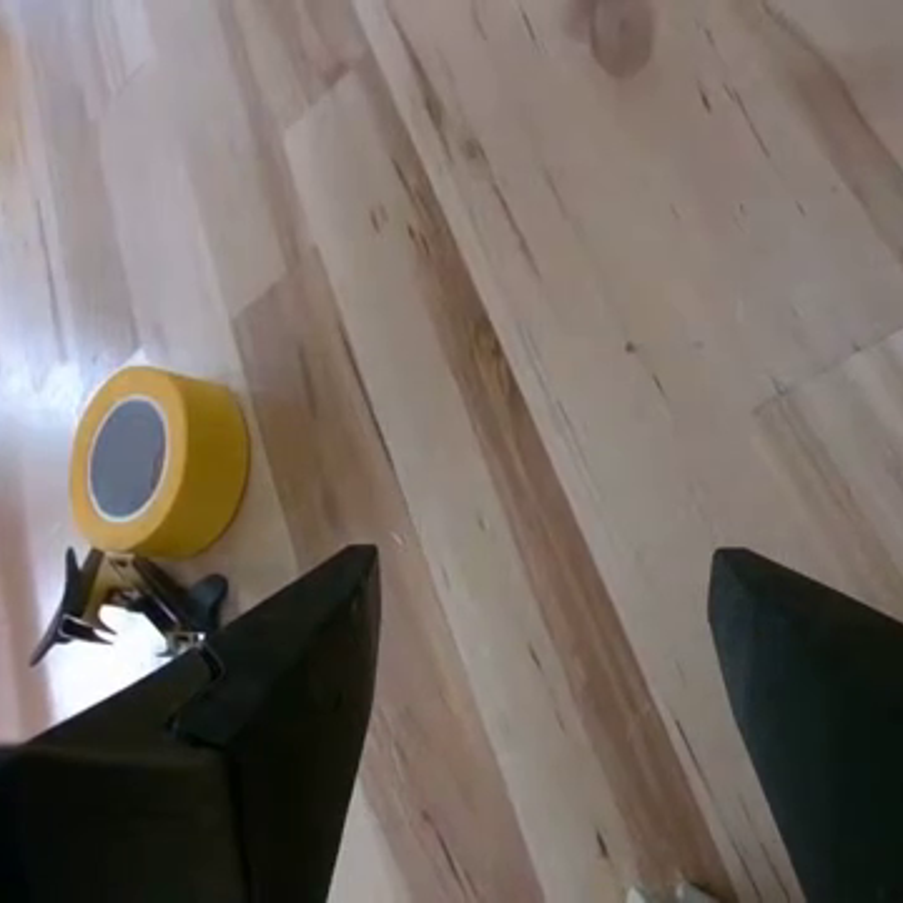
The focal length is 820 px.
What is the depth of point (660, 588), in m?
0.185
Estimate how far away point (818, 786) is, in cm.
8.0
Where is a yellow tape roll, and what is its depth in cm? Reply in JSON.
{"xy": [159, 442], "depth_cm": 25.3}
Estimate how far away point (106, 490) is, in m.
0.265
